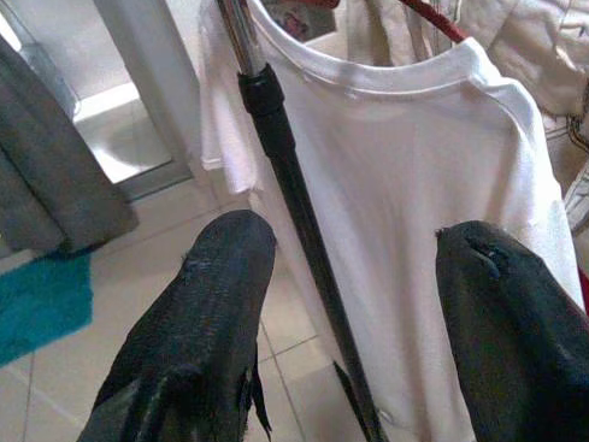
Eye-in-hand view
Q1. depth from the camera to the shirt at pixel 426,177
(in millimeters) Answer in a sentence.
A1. The shirt at pixel 426,177 sits 366 millimeters from the camera.

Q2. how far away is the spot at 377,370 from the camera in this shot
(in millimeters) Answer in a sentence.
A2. Along the camera's viewing axis, the spot at 377,370 is 681 millimeters out.

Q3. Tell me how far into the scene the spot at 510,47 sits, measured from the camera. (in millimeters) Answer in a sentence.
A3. Measured from the camera, the spot at 510,47 is 459 millimeters away.

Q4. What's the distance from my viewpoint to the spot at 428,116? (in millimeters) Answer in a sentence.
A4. The distance from the camera to the spot at 428,116 is 325 millimeters.

